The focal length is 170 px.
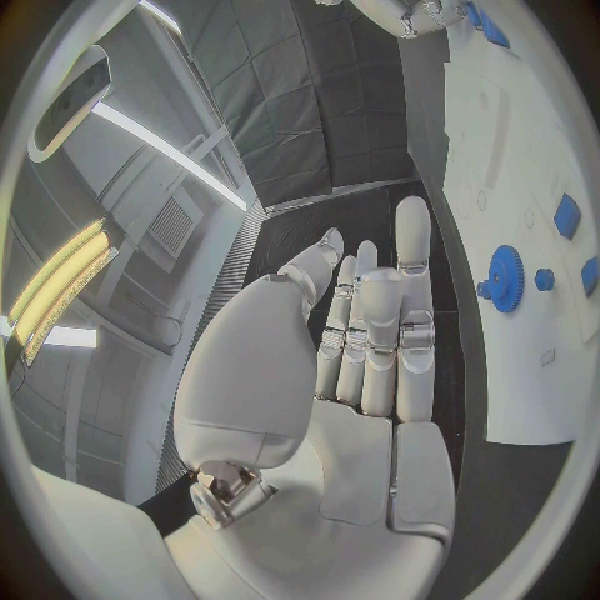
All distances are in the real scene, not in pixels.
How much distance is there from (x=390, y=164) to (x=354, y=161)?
29.1cm

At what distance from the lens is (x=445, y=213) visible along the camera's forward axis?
283mm

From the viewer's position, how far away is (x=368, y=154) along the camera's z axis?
1031mm

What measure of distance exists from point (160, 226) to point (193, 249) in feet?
1.48

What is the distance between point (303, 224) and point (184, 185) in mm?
1435

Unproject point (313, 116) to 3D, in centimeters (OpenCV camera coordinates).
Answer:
(6.9, -95.2, 84.4)

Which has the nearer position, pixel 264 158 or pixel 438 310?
pixel 438 310

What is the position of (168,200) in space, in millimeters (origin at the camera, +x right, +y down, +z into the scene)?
(-1374, -830, 1299)

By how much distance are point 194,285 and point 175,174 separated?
966mm

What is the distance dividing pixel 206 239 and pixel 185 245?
0.27 m

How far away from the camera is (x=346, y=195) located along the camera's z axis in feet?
4.14

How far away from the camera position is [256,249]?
4.766 ft

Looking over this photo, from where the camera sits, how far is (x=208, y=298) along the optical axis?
166.0 cm

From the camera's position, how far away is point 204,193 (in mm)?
1775

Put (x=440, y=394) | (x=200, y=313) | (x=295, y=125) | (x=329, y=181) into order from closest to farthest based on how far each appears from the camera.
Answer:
1. (x=440, y=394)
2. (x=295, y=125)
3. (x=329, y=181)
4. (x=200, y=313)

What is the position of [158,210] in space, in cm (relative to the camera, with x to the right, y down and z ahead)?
(-137.2, -69.5, 118.0)

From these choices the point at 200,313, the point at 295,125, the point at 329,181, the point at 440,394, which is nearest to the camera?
the point at 440,394

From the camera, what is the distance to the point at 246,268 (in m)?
1.41

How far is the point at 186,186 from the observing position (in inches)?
58.78

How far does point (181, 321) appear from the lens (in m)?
1.52

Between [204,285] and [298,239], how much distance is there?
114.4cm

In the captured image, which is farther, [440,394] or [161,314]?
[161,314]
